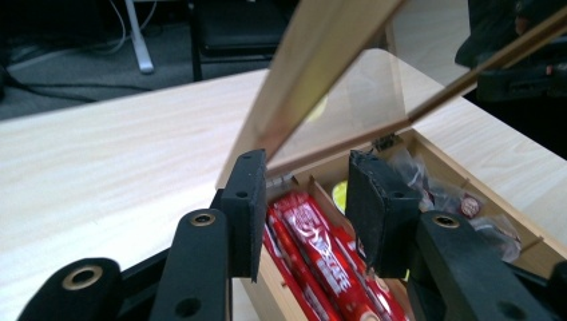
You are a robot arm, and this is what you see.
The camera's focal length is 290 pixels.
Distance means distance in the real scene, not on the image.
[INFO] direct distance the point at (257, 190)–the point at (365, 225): 3.4 cm
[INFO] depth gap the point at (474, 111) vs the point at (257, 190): 41.7 cm
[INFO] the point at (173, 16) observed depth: 207.6 cm
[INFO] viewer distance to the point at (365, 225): 8.6 cm
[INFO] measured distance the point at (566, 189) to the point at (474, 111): 17.2 cm
